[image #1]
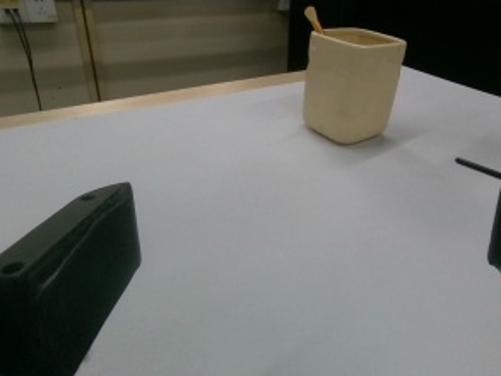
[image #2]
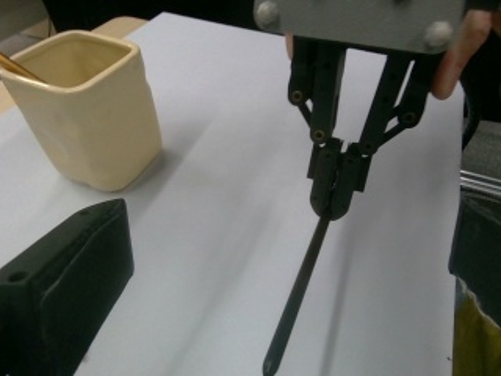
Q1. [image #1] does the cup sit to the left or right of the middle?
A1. right

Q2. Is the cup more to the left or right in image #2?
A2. left

